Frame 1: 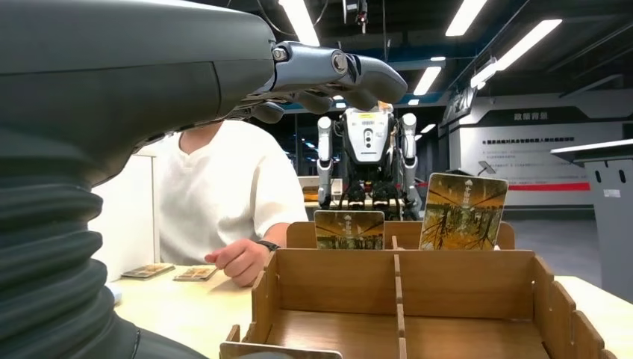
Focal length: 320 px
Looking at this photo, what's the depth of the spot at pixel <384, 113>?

196 centimetres

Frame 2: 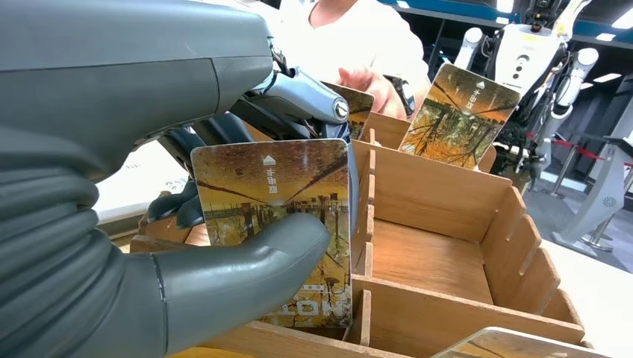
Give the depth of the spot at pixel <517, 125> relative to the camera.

173 centimetres

